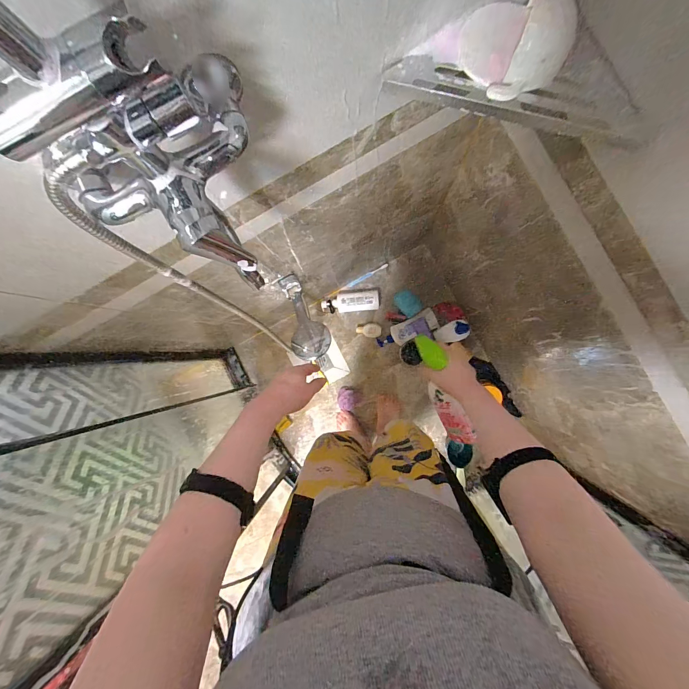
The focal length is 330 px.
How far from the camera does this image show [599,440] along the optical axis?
0.830 m

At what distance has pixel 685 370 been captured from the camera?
49.1cm

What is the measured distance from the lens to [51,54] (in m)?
0.184

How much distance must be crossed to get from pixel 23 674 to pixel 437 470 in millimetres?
648

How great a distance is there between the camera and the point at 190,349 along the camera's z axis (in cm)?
114.4

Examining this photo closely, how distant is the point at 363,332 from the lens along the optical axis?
4.616 feet

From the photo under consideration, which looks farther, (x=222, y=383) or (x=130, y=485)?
(x=222, y=383)

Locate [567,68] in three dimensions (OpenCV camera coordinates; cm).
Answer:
(26.7, -33.1, 39.1)

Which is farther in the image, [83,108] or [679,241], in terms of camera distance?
[679,241]

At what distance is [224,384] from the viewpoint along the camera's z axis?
1.350 meters

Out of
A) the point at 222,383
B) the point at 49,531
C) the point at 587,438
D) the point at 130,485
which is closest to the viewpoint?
the point at 49,531

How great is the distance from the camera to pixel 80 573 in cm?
53.0

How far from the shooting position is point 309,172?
527 mm

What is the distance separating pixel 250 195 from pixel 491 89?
13.62 inches

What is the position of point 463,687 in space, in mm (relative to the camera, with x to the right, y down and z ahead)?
(69, 200, 190)

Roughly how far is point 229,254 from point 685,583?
989 mm

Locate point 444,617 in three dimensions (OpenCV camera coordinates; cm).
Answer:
(7.1, 19.4, 23.2)

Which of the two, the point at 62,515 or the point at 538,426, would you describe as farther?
the point at 538,426

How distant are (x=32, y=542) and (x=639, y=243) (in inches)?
38.60

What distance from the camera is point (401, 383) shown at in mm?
1358

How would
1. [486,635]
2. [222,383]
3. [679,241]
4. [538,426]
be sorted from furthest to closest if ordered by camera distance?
1. [222,383]
2. [538,426]
3. [679,241]
4. [486,635]

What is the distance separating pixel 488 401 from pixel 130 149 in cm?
135.0

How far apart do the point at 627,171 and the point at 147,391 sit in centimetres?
105.9
